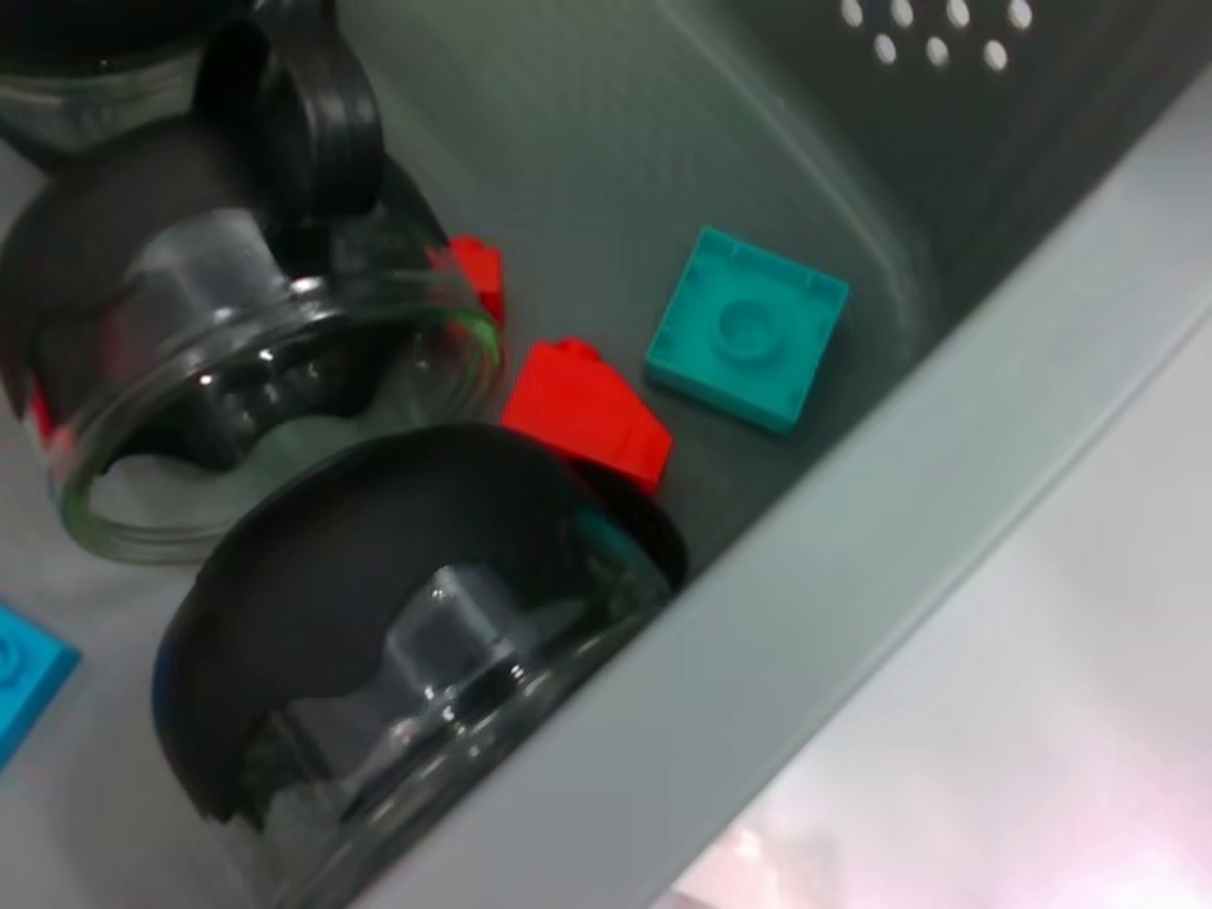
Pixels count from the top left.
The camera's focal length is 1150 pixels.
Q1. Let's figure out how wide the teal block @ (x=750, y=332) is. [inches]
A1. about 1.3 inches

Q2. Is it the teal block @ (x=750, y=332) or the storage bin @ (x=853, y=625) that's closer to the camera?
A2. the storage bin

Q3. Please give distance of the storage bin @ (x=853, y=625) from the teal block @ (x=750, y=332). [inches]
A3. about 6.6 inches

